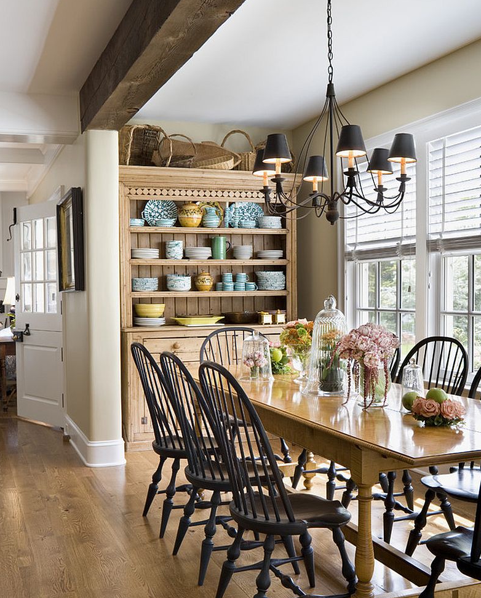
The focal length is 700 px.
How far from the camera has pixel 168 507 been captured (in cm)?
359

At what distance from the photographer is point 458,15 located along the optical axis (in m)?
3.95

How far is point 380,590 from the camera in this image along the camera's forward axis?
9.58 feet

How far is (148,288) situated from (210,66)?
1972 mm

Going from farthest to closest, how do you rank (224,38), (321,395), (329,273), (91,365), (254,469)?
(329,273) > (91,365) > (224,38) > (321,395) > (254,469)

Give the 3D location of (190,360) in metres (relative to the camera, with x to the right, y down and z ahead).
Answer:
(-0.41, 0.51, 5.75)

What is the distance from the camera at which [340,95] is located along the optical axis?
219 inches

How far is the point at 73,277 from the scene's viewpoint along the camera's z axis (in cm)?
530

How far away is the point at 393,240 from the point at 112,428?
2529 millimetres

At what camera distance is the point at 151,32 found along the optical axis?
3140 millimetres

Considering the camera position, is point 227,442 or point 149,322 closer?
point 227,442

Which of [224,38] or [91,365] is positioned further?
[91,365]

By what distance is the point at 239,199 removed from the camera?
6189 millimetres

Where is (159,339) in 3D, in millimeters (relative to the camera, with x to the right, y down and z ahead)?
(-659, 328, 5682)

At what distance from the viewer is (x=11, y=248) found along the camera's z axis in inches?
427

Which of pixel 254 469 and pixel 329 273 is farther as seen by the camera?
pixel 329 273

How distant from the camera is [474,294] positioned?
446 centimetres

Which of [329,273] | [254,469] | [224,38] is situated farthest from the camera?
[329,273]

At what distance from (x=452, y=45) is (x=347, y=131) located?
162 centimetres

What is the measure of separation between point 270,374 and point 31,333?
149 inches

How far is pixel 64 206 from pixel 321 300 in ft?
7.80

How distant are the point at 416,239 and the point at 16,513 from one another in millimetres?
3183

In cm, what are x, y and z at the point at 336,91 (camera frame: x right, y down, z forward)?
(73, -159, 540)
